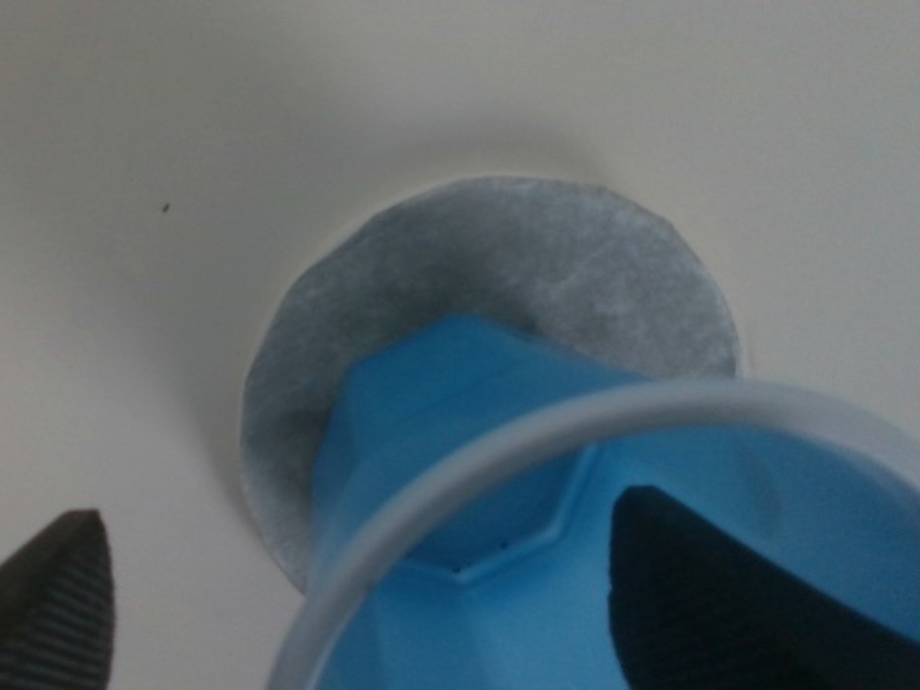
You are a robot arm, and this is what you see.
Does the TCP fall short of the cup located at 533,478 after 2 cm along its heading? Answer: Yep.
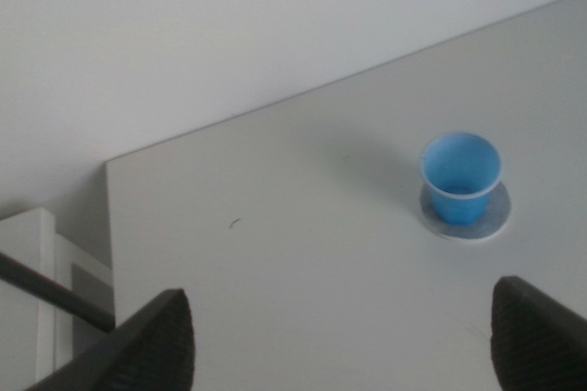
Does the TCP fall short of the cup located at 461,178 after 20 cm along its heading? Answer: Yep.
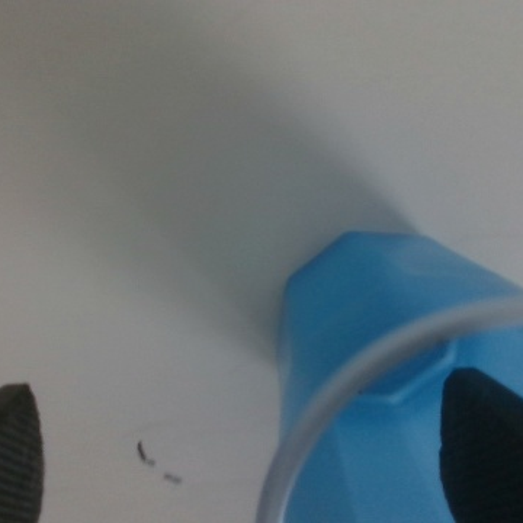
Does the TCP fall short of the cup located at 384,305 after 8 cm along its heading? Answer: Nope.
